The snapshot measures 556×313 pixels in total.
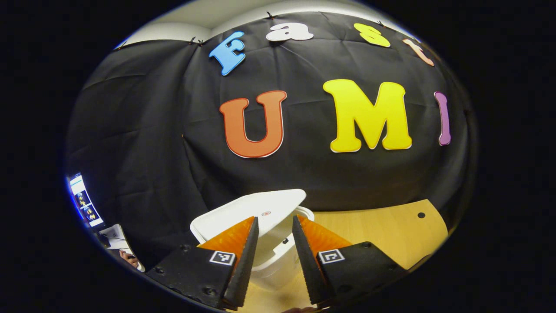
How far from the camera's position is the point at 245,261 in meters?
0.06

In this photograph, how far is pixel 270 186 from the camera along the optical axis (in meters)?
0.58

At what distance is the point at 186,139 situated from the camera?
635 mm

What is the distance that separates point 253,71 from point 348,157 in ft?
1.86

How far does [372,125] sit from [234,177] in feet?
2.04

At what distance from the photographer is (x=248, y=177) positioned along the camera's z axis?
598mm

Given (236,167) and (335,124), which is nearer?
(335,124)

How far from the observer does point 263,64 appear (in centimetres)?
47.0

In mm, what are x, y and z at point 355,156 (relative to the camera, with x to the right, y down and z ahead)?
(282, -15, 441)

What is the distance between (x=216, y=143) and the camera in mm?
604

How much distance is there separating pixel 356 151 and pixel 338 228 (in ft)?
1.15

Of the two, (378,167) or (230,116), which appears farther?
(230,116)

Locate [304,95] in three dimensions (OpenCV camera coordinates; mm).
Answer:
(100, -267, 451)

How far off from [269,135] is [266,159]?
0.11 metres

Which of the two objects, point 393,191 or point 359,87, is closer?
point 359,87

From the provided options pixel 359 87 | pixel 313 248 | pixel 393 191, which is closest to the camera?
pixel 313 248

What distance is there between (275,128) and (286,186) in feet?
0.88

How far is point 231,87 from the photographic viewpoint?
53.7 centimetres

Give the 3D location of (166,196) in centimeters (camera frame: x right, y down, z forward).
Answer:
(-61.3, 22.5, 56.1)

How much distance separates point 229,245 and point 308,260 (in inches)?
2.31

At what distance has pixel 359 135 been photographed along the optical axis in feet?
1.37

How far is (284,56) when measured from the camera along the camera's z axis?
436 millimetres

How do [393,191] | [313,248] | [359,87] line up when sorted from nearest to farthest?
[313,248] < [359,87] < [393,191]
